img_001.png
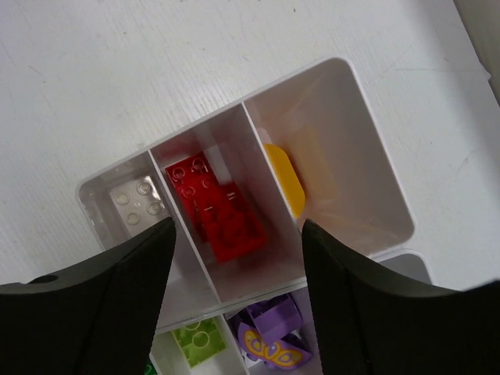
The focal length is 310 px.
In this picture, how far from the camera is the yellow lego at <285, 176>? 23.2 centimetres.
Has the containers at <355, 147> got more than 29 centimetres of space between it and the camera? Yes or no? No.
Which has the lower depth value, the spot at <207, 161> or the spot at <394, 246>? The spot at <394, 246>.
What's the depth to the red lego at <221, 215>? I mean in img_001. 21.1 centimetres.
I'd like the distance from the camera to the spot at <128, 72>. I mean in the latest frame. 24.3 centimetres.
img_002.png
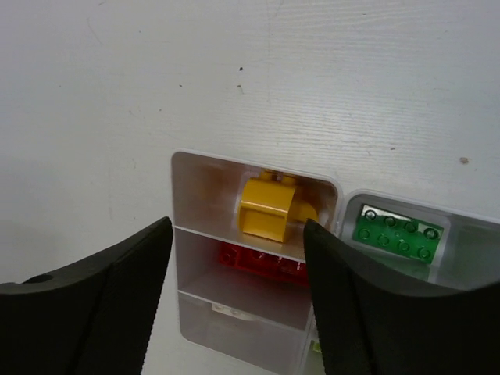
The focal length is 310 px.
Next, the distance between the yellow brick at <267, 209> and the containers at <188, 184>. 5.2 centimetres.
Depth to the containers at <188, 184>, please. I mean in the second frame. 19.2 centimetres.
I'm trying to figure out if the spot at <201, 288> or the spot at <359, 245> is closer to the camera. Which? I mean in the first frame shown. The spot at <359, 245>.
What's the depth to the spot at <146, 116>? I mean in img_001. 24.6 centimetres.
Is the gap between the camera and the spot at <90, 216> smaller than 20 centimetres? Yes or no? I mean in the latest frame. No.
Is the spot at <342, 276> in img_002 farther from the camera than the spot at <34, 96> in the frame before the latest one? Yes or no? No.
